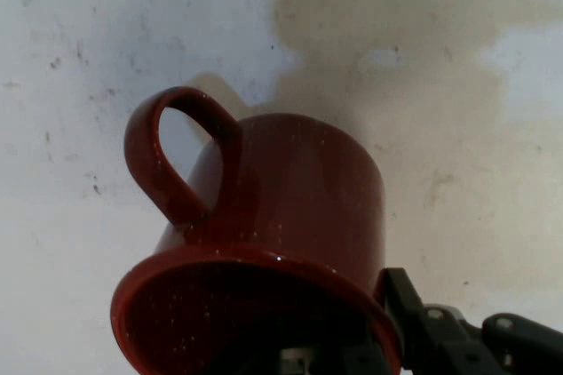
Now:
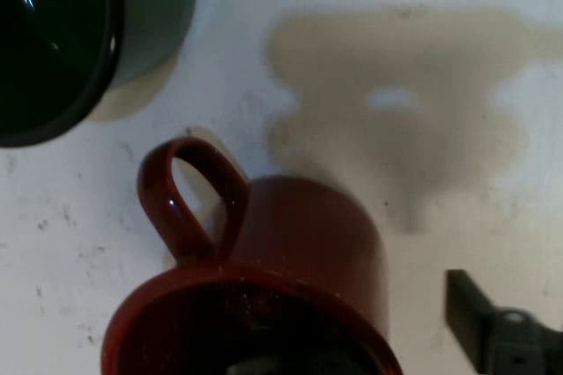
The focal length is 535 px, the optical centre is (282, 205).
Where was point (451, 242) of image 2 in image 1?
[459, 93]
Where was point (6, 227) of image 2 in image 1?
[18, 65]
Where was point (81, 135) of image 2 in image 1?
out of view
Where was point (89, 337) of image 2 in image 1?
[94, 186]
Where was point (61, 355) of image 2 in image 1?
[67, 205]
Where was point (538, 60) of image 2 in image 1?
out of view
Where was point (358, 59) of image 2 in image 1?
out of view
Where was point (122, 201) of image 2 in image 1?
[136, 39]
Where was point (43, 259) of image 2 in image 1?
[54, 101]
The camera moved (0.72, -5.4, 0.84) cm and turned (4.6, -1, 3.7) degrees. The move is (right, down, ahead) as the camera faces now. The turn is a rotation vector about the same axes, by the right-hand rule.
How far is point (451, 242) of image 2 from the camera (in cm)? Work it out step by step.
Same point in image 1: (459, 93)
Lens distortion: small
Corrected for the turn = (459, 93) rotated by (-4.6, 1, -3.7) degrees = (461, 125)
Disparity in y = 125 − 242 = -117 px
Pixels from centre = 125 − 205 = -80 px
Depth = (focal length × move down − pixels from centre × move ahead) ÷ disparity = (535 × (-5.4) − (-80) × 0.84) ÷ (-117) = (-2889 − (-67.2)) ÷ (-117) = -2821.8 ÷ (-117) = 24.1 cm
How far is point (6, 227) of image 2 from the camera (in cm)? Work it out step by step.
Same point in image 1: (18, 65)
Lens distortion: small
Corrected for the turn = (18, 65) rotated by (-4.6, 1, -3.7) degrees = (27, 127)
Disparity in y = 127 − 227 = -100 px
Pixels from centre = 127 − 205 = -78 px
Depth = (focal length × move down − pixels from centre × move ahead) ÷ disparity = (535 × (-5.4) − (-78) × 0.84) ÷ (-100) = (-2889 − (-65.52)) ÷ (-100) = -2823.48 ÷ (-100) = 28.2 cm
